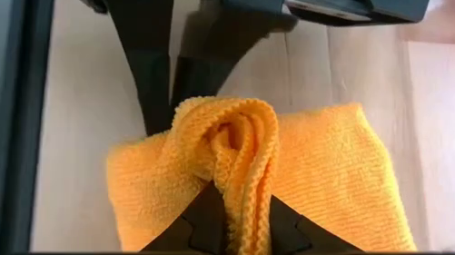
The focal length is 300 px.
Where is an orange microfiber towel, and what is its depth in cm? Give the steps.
Pixel: (307, 157)
Edge pixels: (118, 230), (387, 154)
Size in pixels = √((387 - 118)² + (230 - 154)²) = 280 px
Actual size ≈ 12.1 cm
Depth = focal length · actual size / size in pixels = 300 · 12.1 / 280 = 13.0 cm
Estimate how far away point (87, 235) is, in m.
0.132
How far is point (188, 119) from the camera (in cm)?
10.1
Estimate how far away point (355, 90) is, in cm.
16.5
